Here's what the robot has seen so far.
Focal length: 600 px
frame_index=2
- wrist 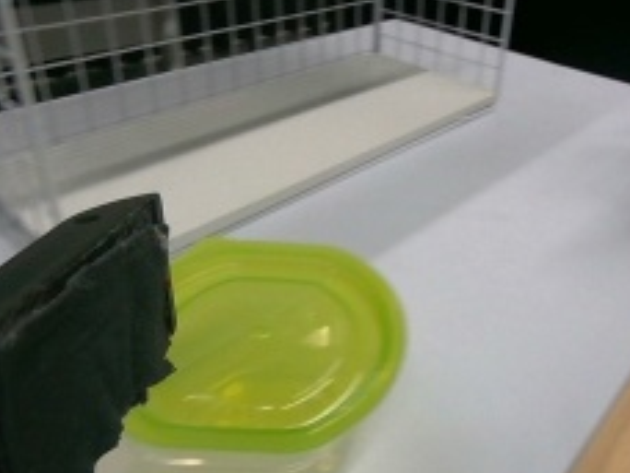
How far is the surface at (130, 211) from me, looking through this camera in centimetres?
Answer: Approximately 8.7cm
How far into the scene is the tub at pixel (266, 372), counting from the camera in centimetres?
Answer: Approximately 20.4cm
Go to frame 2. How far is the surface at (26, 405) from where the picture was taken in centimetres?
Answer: Approximately 6.6cm
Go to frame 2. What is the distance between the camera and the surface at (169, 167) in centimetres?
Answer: Approximately 41.5cm
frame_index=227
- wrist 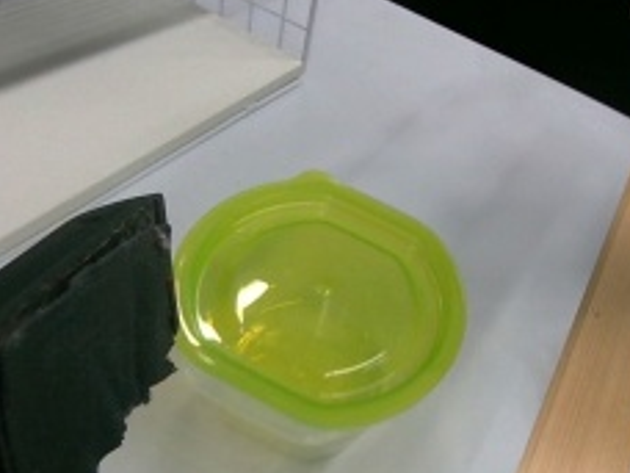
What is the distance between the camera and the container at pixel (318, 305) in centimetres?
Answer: Approximately 22.4cm
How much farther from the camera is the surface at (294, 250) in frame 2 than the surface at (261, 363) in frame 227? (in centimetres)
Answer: 5.9cm
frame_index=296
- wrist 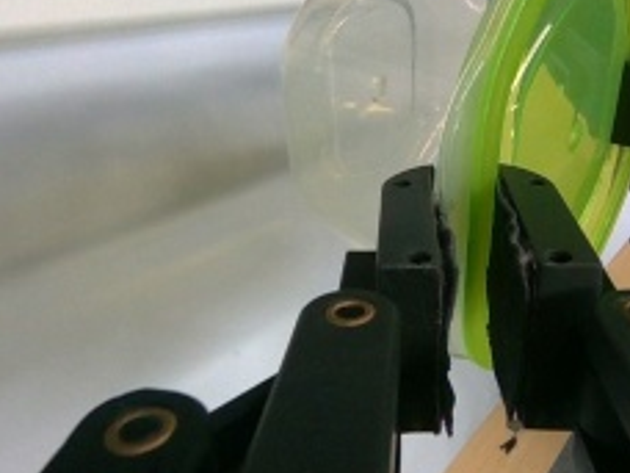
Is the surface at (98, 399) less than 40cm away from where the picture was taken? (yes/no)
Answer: Yes
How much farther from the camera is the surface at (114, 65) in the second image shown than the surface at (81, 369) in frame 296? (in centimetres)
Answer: 16.2cm
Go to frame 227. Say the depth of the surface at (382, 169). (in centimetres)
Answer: Approximately 36.6cm
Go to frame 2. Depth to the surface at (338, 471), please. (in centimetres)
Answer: Approximately 23.7cm
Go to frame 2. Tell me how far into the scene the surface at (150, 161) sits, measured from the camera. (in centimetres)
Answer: Approximately 42.2cm
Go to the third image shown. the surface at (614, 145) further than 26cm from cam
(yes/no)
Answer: No
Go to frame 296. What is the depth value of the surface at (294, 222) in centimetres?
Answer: Approximately 27.1cm
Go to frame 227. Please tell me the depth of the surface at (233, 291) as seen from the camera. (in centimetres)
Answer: Approximately 21.9cm
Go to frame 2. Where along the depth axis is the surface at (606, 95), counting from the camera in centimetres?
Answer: Approximately 58.0cm
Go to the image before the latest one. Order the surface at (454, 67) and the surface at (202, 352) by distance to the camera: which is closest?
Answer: The surface at (202, 352)
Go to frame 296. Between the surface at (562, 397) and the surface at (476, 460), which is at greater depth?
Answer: The surface at (476, 460)
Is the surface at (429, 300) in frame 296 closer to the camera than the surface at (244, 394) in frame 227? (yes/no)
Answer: Yes
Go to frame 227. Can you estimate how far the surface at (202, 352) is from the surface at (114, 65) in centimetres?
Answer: Approximately 23.4cm
